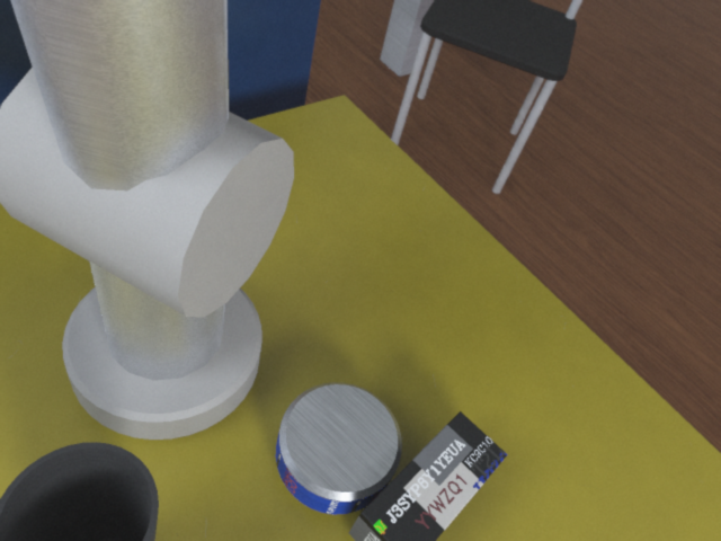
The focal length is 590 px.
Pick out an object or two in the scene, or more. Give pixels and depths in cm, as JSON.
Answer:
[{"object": "box", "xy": [432, 486], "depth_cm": 38.0}, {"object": "can", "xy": [337, 448], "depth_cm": 39.2}]

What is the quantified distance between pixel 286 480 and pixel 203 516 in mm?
57

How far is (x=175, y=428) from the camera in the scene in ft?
1.297

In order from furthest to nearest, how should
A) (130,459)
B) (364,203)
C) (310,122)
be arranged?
(310,122), (364,203), (130,459)

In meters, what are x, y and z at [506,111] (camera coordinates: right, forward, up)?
(0.578, 2.331, 0.632)

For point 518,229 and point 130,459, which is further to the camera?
point 518,229

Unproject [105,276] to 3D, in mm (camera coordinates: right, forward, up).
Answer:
(-141, 324, -3)

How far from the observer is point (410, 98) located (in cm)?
185.0

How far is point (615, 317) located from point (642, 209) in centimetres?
57.4

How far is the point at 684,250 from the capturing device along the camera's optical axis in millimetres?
1989

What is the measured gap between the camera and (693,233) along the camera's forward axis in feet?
6.760

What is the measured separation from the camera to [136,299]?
12.97 inches

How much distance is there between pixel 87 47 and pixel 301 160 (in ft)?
1.387

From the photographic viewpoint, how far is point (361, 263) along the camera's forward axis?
1.803 ft

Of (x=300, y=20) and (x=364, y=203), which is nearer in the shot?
(x=364, y=203)

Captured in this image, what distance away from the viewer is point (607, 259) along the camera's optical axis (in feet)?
6.169

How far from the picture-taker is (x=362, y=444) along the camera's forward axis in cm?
39.7

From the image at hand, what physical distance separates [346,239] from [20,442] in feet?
1.018
